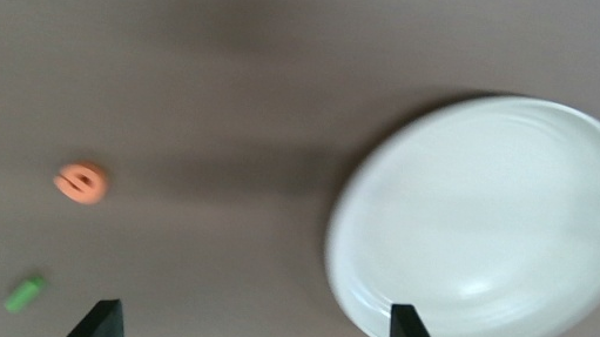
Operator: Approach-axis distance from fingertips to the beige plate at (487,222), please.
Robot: 14.0 cm
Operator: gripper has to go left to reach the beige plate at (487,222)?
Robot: no
